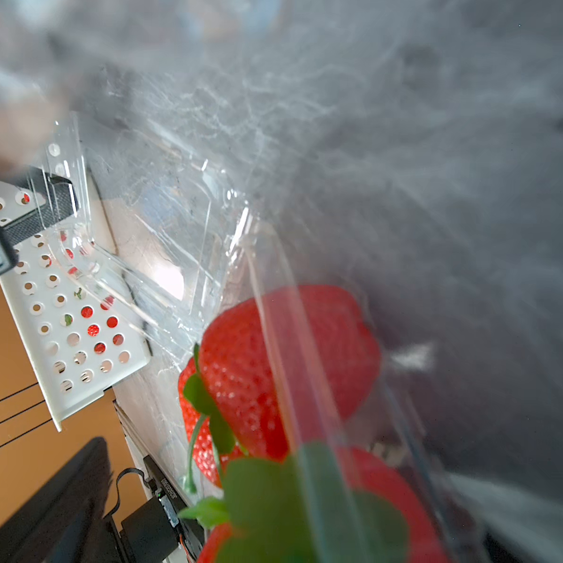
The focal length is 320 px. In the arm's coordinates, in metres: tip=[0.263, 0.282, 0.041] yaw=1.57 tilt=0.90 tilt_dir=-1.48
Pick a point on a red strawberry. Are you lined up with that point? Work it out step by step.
Red strawberry: at (235, 371)
Spot straight below the gripper: (317, 394)
Gap right in the image ≈ -0.001 m
Gap up in the image ≈ 0.032 m
Image right, in the arm's axes = (cos(yaw), sin(yaw)) = (cos(1.57), sin(1.57)) = (0.001, 1.000)
Image up, in the arm's axes = (-sin(yaw), cos(yaw)) = (-1.000, 0.001)
Move = gap right * image right + gap up * image up = -0.001 * (0.001, 1.000) + 0.032 * (-1.000, 0.001) = (-0.032, -0.001) m
Goal = tip + move = (0.263, 0.282) + (-0.032, -0.001) = (0.231, 0.281) m
Length of the move = sqrt((-0.032)^2 + (-0.001)^2) = 0.032 m
Lined up (within 0.02 m)? 0.032 >= 0.02, so no
